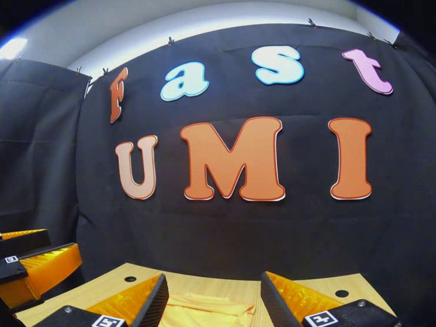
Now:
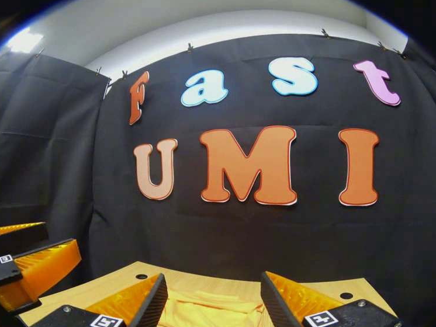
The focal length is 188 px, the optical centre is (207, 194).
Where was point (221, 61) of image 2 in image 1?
[202, 52]
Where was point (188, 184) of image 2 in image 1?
[171, 182]
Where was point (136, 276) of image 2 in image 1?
[125, 278]
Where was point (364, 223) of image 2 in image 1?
[359, 217]
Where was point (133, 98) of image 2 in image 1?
[113, 96]
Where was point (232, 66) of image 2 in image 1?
[214, 57]
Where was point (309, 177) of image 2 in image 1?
[297, 170]
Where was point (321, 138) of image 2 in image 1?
[309, 128]
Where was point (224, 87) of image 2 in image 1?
[204, 79]
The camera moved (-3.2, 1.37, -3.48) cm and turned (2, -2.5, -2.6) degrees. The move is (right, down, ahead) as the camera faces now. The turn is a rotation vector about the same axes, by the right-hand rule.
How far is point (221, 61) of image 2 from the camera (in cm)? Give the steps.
Match in image 1: (202, 52)
Lens distortion: too large to triangulate
Depth ≈ 69.2 cm
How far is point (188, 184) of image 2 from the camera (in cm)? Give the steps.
Match in image 1: (171, 182)
Lens distortion: small
Without the rotation = (171, 182) rotated by (-2, 2.5, 2.6) degrees = (180, 187)
Disparity in x = 180 - 188 = -8 px, too small to triangulate
Depth ≈ 79.8 cm
